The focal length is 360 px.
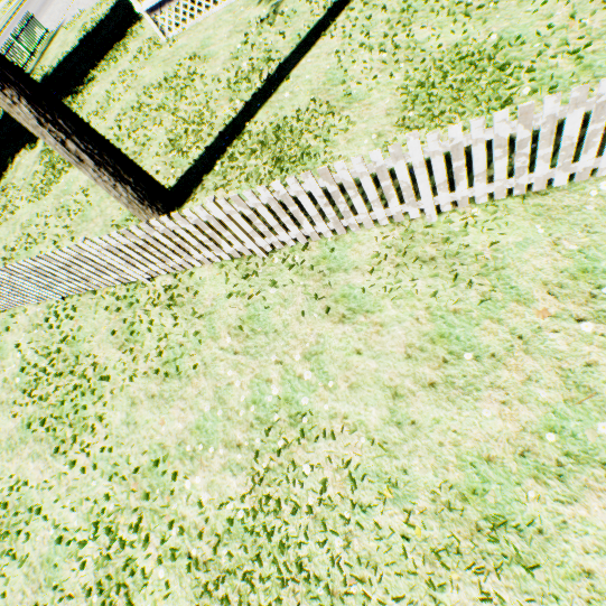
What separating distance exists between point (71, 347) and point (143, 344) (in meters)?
1.97

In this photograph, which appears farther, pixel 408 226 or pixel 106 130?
pixel 106 130

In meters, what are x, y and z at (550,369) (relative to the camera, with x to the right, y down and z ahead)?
(2.34, 0.62, 3.44)

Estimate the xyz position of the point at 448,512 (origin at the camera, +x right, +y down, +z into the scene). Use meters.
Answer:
(1.32, 1.90, 3.35)

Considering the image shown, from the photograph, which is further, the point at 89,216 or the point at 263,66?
the point at 89,216

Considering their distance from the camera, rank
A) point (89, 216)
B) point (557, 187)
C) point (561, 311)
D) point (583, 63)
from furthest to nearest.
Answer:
point (89, 216) > point (583, 63) > point (557, 187) > point (561, 311)

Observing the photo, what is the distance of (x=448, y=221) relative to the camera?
14.6ft

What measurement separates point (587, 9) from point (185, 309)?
7.33m

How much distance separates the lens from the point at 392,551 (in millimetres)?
3424

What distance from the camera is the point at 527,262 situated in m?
3.90

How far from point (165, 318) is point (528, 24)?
7.25m

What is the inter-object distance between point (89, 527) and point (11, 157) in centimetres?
1460

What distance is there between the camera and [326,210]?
4469 millimetres

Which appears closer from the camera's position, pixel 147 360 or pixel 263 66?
pixel 147 360

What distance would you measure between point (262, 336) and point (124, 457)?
265 cm

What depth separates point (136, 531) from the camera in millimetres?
4628

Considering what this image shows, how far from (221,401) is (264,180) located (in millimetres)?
3845

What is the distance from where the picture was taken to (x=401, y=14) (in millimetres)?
6573

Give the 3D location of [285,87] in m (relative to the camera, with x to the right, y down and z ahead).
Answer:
(-0.38, -4.51, 7.30)

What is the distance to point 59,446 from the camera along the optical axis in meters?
5.86

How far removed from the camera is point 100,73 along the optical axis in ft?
42.5

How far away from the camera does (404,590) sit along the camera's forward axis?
3.28 m

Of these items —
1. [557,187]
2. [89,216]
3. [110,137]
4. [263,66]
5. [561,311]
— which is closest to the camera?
[561,311]
